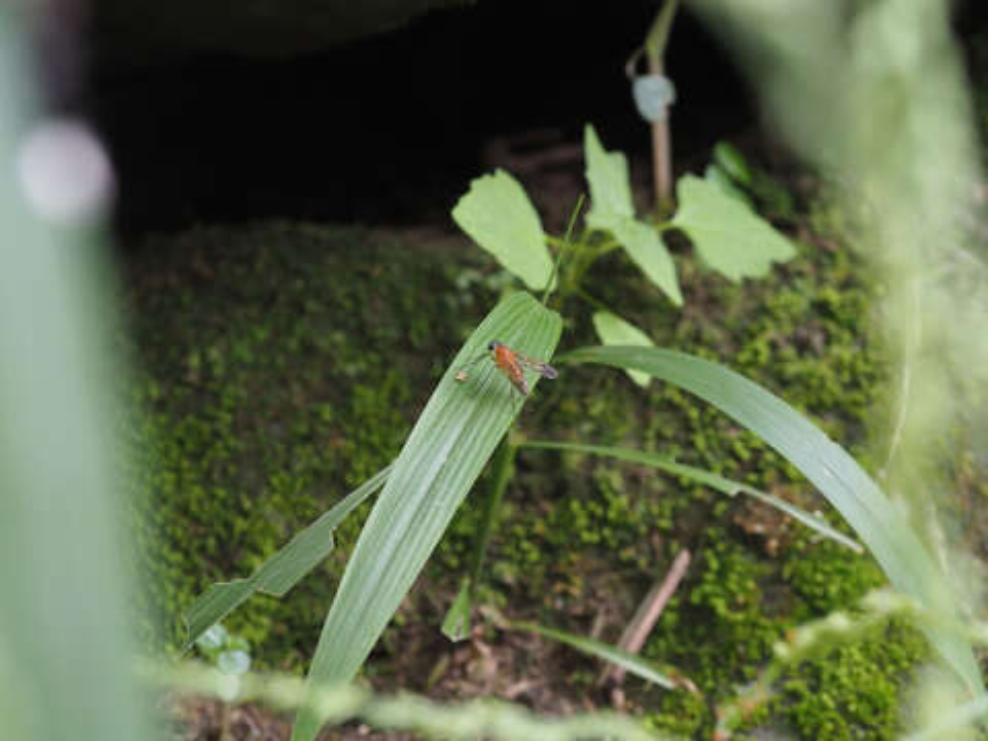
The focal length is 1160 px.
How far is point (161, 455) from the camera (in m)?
0.147
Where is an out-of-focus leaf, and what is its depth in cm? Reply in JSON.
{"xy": [702, 478], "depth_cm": 11.6}
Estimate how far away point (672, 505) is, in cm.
14.4
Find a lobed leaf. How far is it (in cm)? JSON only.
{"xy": [727, 231], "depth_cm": 14.8}
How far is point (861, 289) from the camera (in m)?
0.159
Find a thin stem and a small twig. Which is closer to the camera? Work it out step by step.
Thin stem: pixel (562, 250), depth ≈ 10.8 cm
Small twig: pixel (647, 616), depth ≈ 13.8 cm
Compare the depths: 10.8 < 13.8
Closer: thin stem
